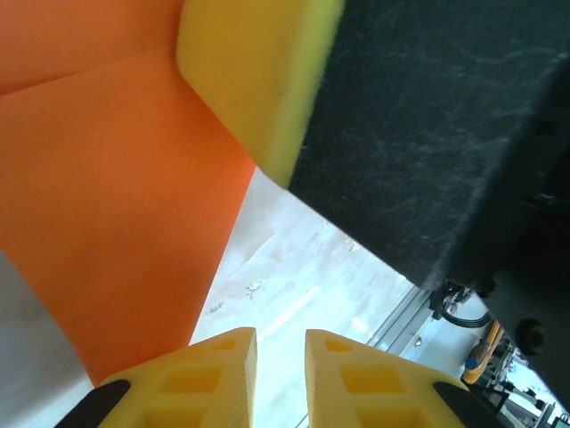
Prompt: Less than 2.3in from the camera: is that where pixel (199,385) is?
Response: No.

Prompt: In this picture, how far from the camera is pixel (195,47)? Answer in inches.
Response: 2.7

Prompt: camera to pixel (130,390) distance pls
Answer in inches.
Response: 2.4

